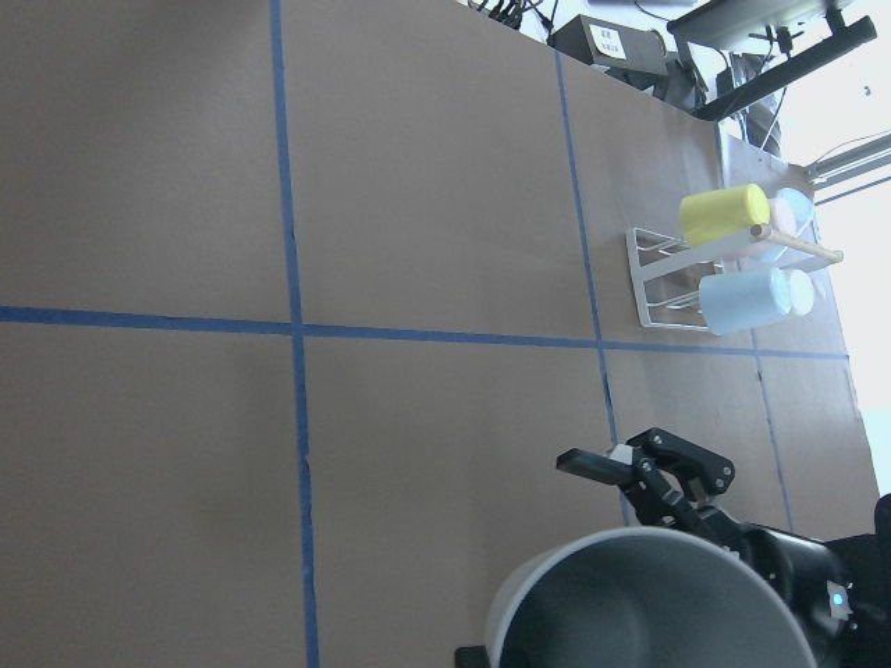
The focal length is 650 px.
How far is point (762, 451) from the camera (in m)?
0.97
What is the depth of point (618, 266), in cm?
83.3
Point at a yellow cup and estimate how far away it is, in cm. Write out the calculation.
Location: (716, 215)
Opposite edges: (717, 191), (731, 233)
Size in the image = sqrt((731 - 717)^2 + (233 - 191)^2) = 44 px
Real size ≈ 5.5 cm
Depth = focal length * real size / size in the image = 650 * 5.5 / 44 = 81.2 cm
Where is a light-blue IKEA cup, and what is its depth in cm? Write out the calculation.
Location: (744, 299)
Opposite edges: (741, 272), (749, 327)
Size in the image = sqrt((749 - 741)^2 + (327 - 272)^2) = 56 px
Real size ≈ 6.8 cm
Depth = focal length * real size / size in the image = 650 * 6.8 / 56 = 78.9 cm
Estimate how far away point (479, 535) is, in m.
0.59
